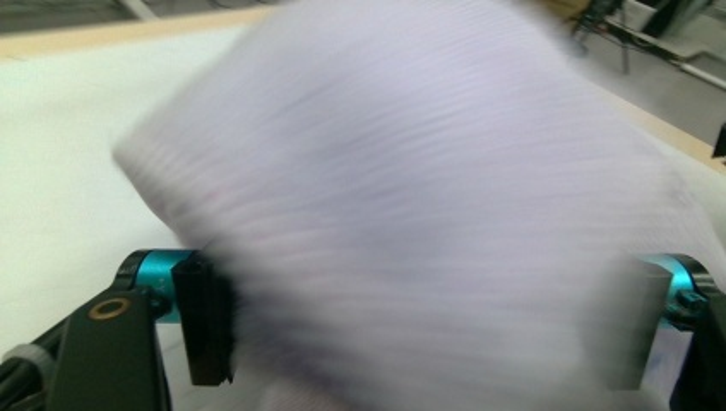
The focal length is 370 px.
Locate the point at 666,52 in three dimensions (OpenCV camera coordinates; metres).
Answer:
(2.025, -1.023, 2.460)

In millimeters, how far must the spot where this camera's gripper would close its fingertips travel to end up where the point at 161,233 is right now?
119

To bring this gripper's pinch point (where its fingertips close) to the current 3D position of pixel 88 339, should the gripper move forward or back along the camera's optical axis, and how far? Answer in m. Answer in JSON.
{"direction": "back", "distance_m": 0.058}

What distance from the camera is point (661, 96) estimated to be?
2.06 meters

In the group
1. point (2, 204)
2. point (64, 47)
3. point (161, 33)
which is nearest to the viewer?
point (2, 204)

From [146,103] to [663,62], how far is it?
10.515 feet

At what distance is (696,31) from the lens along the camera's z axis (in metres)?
2.81

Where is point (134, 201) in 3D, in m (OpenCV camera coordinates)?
(-0.112, -0.002, 0.181)

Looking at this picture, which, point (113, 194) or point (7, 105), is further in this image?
point (7, 105)

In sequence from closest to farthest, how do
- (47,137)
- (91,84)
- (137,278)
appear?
(137,278), (47,137), (91,84)

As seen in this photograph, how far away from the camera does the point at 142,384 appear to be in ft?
0.16

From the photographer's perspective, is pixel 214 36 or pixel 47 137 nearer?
pixel 47 137

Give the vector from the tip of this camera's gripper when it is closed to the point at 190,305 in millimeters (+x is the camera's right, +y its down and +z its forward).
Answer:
(-46, 14, -36)

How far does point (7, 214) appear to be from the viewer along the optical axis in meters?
0.16

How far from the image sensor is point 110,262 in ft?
0.52

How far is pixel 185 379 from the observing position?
0.12 metres

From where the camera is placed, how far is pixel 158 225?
174 millimetres

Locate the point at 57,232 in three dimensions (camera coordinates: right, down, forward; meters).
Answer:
(-0.134, 0.012, 0.162)

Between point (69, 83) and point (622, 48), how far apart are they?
3.10 metres

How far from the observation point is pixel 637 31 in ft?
8.26

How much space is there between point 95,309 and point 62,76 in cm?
24.6

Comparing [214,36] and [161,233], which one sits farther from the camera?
[214,36]

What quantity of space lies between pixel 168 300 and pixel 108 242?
111 millimetres

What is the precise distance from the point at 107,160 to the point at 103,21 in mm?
1718

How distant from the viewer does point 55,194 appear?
0.17 meters

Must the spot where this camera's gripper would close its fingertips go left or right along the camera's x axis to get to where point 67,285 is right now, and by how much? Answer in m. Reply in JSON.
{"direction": "left", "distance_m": 0.128}

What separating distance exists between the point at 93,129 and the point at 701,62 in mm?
3436
